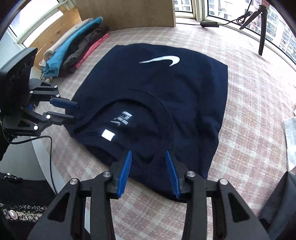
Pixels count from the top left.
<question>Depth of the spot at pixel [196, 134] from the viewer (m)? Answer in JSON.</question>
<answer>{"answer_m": 0.151}</answer>
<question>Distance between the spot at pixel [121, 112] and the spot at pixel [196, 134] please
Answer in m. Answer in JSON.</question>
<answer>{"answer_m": 0.123}</answer>
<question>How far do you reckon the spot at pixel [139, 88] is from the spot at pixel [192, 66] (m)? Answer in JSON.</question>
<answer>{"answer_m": 0.108}</answer>
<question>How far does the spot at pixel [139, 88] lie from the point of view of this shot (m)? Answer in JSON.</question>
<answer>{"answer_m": 0.193}</answer>
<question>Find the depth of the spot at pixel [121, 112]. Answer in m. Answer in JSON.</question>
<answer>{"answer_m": 0.185}</answer>
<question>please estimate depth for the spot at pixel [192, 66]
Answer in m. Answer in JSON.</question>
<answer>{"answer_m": 0.185}</answer>
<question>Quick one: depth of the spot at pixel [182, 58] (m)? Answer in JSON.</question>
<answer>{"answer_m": 0.196}</answer>
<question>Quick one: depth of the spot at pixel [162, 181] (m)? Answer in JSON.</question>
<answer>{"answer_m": 0.136}</answer>
